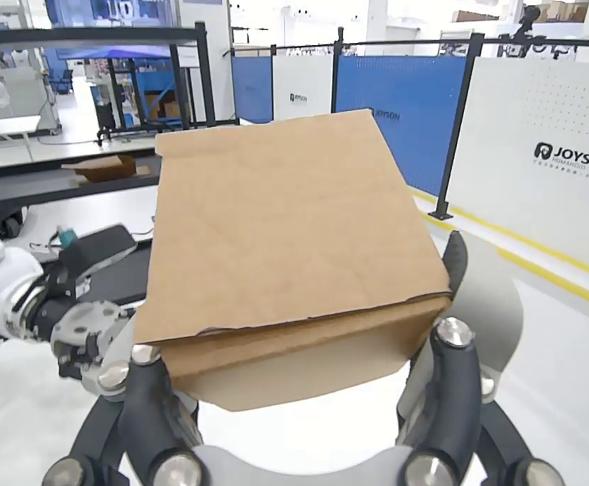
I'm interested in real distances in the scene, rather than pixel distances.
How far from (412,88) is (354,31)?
3137 mm

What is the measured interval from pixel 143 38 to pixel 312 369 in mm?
901

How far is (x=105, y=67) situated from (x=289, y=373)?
421.8 cm

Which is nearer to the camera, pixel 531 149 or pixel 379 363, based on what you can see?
pixel 379 363

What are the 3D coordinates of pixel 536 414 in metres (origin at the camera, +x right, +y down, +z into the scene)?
(0.817, 0.592, 1.081)

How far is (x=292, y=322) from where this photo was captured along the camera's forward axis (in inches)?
3.44

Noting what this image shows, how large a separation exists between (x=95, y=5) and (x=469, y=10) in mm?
5521

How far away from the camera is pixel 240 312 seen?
89mm

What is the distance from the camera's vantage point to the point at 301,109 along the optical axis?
3.87 m

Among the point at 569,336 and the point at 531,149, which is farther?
the point at 531,149

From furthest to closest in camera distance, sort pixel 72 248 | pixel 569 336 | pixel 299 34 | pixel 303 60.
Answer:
pixel 299 34 → pixel 303 60 → pixel 569 336 → pixel 72 248

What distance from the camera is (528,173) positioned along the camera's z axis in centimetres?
193.3

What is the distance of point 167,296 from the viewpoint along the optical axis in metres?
0.09

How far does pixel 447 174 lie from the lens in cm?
245.6

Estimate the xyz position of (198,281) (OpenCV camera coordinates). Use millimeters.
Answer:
(-26, 12, 96)

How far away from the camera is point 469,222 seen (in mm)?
2257

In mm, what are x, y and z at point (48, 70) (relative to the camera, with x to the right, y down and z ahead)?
(-2589, -1786, 3562)

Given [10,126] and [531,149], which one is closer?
[531,149]

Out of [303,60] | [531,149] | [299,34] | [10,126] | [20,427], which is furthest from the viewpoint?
[299,34]

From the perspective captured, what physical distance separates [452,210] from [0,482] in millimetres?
2638

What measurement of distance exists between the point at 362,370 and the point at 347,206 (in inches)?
2.13

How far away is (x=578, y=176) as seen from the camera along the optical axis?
169.4 centimetres

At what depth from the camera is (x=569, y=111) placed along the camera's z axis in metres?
1.67
